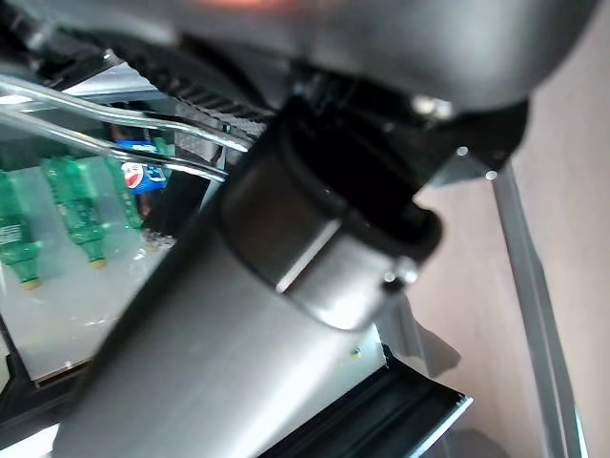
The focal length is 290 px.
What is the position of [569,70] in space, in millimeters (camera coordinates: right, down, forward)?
(500, -330, 532)

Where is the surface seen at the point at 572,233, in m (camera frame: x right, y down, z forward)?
(0.576, -0.022, 0.617)

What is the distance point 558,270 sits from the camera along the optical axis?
66.3 centimetres

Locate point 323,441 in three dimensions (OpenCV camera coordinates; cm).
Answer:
(4.2, 49.1, 71.5)

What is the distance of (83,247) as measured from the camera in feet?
1.87

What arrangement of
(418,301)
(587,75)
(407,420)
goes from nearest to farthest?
(587,75) < (407,420) < (418,301)

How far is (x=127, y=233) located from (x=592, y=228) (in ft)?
3.22

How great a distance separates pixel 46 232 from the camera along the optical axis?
0.56 meters

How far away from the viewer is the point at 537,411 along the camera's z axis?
808 mm

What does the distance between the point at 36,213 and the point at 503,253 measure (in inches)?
41.86

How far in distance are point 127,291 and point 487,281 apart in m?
0.92

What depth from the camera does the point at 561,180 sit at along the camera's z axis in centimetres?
60.5

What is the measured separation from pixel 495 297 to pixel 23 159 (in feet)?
3.69

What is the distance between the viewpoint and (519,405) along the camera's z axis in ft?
2.79

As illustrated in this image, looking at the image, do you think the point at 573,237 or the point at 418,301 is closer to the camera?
the point at 573,237

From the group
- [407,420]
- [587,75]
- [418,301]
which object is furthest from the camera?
[418,301]

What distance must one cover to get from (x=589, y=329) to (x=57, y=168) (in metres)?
1.17

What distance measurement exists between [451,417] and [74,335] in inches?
33.91

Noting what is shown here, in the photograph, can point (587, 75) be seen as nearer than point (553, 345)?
Yes

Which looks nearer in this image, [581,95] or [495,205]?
[581,95]

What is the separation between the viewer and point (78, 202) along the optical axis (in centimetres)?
55.2

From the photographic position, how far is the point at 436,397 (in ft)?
2.47

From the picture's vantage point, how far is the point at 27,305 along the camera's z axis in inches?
21.72
